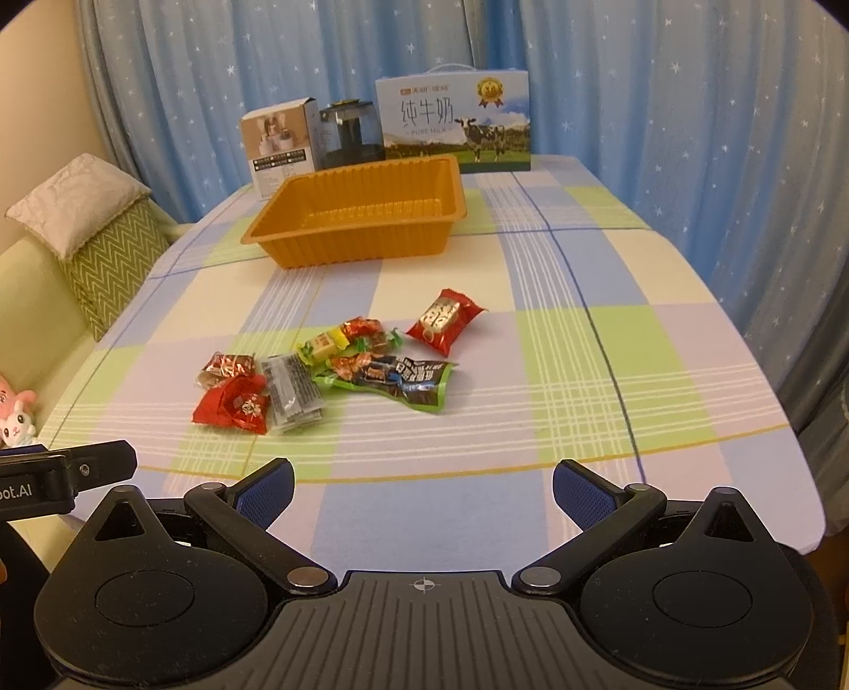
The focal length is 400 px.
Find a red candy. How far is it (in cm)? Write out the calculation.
Pixel: (449, 315)
Edges: (427, 344), (465, 296)
Size in the image = √((465 - 427)² + (344 - 296)²) = 61 px
Real size ≈ 5.6 cm
Distance = focal length × real size / size in the image = 400 × 5.6 / 61 = 36.7 cm
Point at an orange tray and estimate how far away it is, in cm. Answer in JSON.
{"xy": [384, 209], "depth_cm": 57.5}
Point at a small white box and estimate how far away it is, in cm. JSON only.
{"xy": [281, 135], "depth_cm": 63.3}
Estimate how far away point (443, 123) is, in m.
0.626
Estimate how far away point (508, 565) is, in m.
0.213
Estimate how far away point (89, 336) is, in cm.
105.0
